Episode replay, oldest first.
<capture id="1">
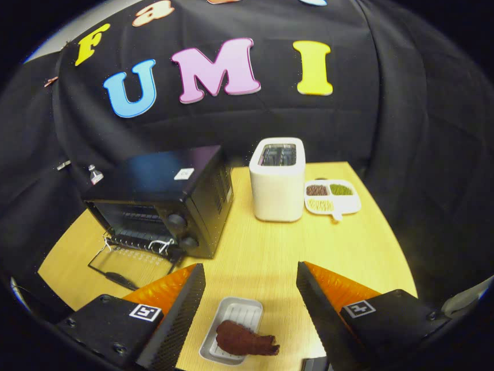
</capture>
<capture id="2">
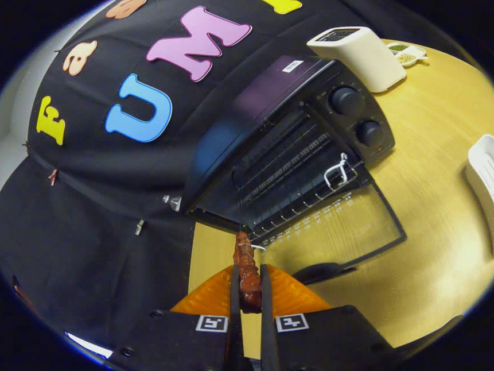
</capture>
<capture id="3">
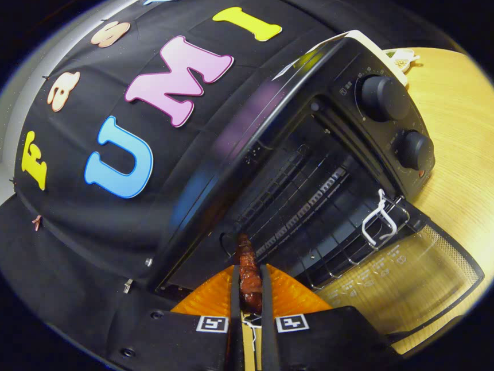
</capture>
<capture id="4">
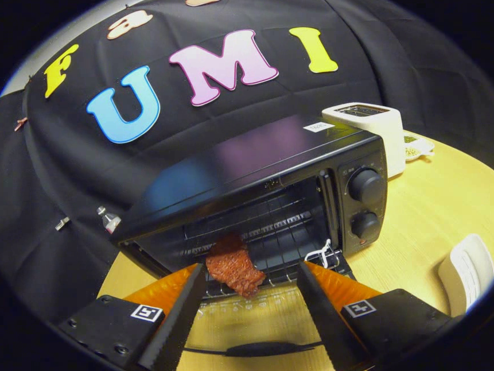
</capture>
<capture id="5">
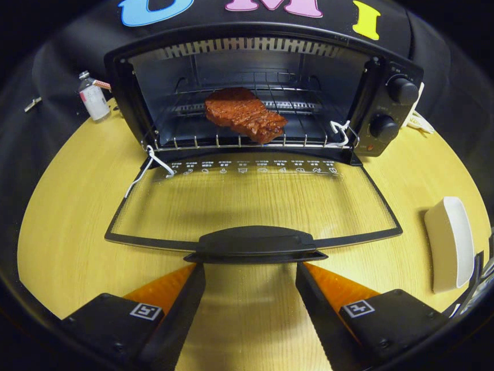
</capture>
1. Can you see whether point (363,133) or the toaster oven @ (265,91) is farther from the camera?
The toaster oven @ (265,91).
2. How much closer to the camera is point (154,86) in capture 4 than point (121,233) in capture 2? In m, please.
0.232 m.
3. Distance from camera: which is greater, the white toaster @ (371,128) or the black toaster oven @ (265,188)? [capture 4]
The white toaster.
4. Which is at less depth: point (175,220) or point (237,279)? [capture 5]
Point (237,279).
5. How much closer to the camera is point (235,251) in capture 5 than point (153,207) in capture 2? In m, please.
0.767 m.
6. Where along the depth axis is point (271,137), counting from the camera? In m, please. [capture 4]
0.242 m.
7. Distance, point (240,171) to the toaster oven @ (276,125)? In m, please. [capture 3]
0.035 m.
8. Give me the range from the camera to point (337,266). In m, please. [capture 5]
0.159 m.
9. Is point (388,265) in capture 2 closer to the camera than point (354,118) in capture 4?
Yep.
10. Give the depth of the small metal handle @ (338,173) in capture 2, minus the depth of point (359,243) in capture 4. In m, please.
0.041 m.
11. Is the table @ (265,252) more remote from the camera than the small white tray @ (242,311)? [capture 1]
Yep.
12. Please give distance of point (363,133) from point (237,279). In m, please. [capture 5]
0.227 m.
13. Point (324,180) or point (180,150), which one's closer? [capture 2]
Point (324,180).
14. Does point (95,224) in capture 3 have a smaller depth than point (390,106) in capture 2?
Nope.
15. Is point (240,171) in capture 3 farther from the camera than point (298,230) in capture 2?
Nope.
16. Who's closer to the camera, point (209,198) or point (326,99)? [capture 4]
Point (209,198).
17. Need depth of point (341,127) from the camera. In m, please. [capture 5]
0.188 m.
